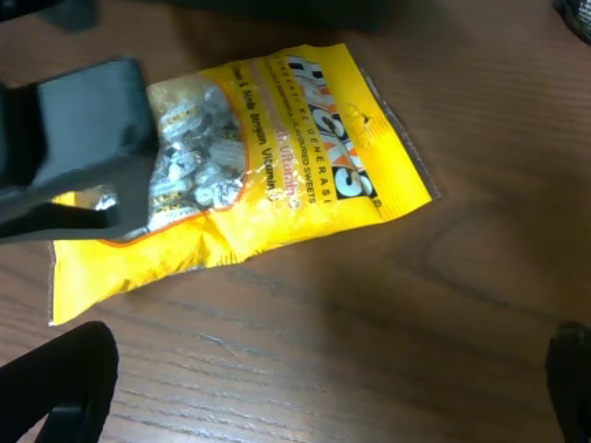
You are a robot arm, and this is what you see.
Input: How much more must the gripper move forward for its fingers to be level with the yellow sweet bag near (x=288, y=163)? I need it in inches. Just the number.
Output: 4.1
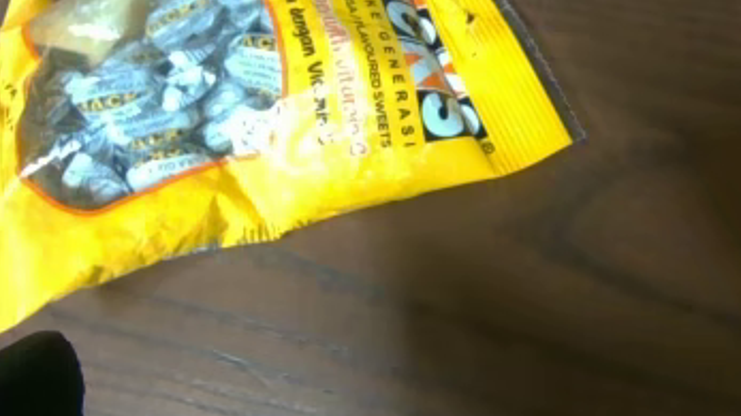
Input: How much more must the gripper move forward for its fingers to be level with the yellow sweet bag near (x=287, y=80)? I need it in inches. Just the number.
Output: 4.1
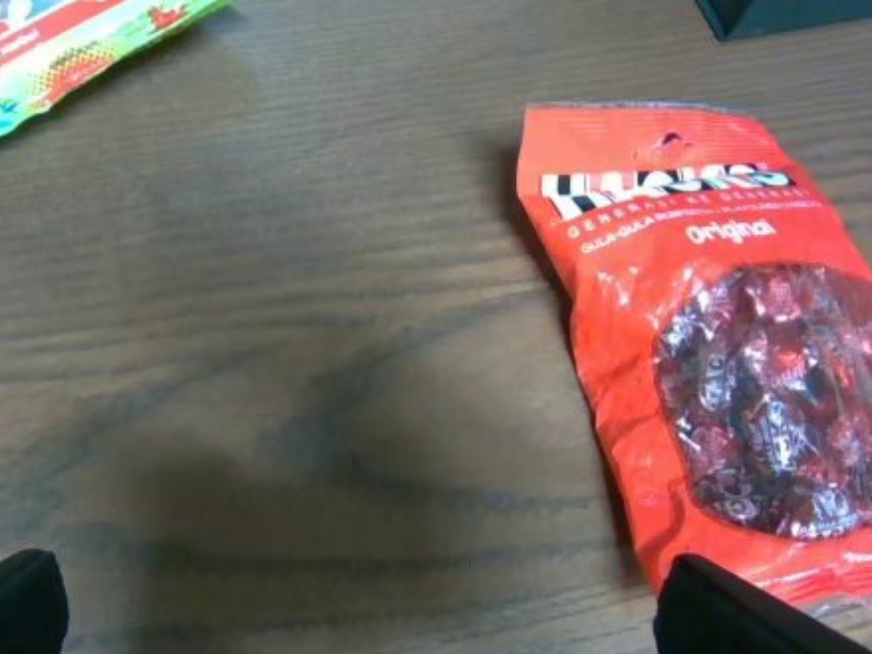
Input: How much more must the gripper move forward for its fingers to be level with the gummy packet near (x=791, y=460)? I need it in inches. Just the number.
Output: 2.8
